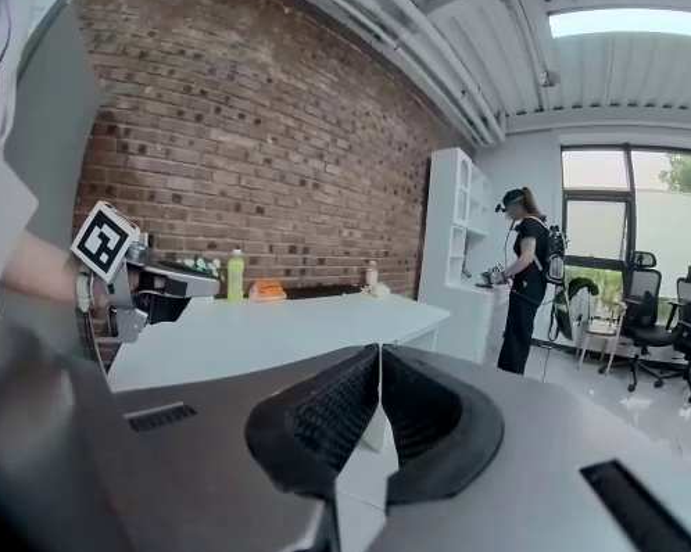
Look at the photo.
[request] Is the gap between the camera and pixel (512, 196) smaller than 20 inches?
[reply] nope
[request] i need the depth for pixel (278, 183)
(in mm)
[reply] 970 millimetres
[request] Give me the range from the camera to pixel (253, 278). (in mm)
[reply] 1001 millimetres
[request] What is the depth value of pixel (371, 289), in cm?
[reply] 127.9 centimetres
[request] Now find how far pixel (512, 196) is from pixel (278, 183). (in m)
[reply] 1.672 metres
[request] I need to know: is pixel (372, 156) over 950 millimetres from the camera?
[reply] yep
